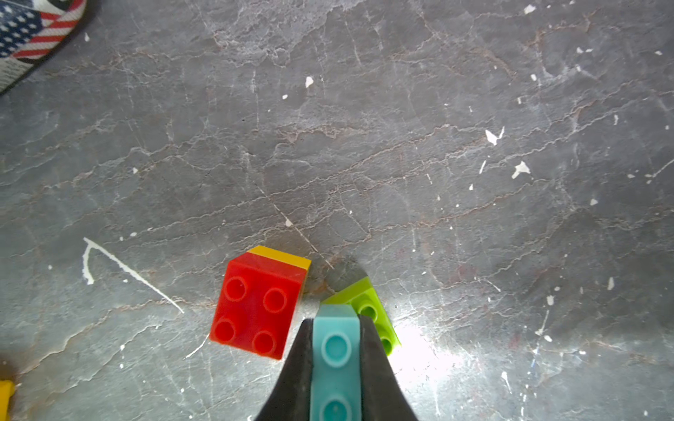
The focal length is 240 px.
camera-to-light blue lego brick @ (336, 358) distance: 6.8 centimetres.
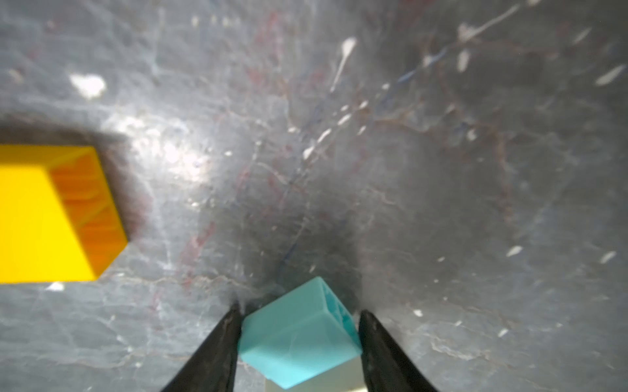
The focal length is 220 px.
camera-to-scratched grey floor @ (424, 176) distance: 7.4 centimetres.
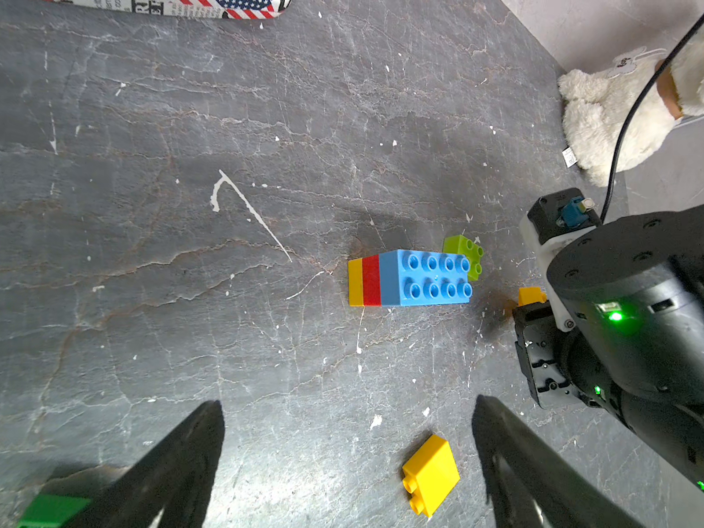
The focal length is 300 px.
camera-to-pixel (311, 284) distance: 20.6 centimetres.
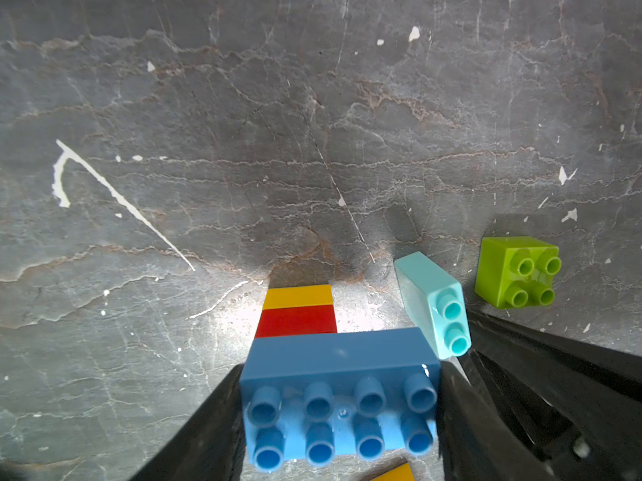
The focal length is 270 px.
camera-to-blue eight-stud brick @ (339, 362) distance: 8.2 centimetres.
